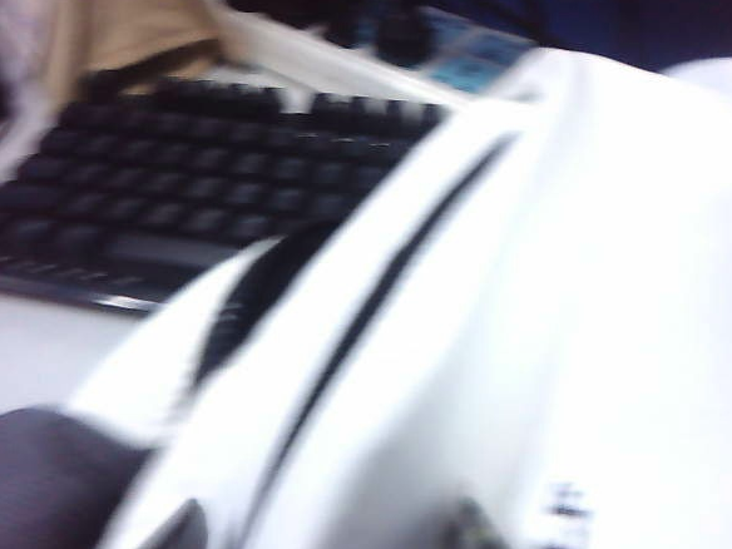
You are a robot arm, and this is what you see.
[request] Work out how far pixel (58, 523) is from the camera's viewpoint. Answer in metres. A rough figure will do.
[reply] approx. 0.14 metres
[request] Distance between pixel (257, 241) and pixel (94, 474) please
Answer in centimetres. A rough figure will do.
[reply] approx. 12 centimetres
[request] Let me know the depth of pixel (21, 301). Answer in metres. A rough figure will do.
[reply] approx. 0.27 metres
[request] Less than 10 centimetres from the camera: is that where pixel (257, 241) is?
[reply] no
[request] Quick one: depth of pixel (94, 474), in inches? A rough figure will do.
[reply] approx. 6 inches
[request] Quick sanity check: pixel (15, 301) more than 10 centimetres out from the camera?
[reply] yes
